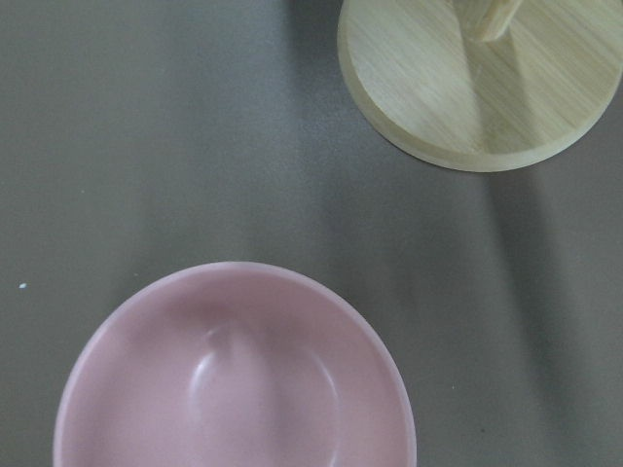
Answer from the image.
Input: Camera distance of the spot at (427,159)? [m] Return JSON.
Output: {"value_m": 0.234}
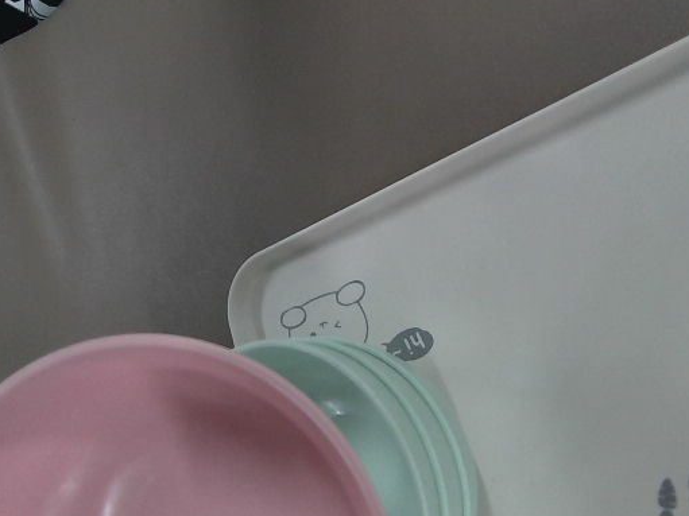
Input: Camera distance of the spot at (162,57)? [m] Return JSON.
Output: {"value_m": 0.440}
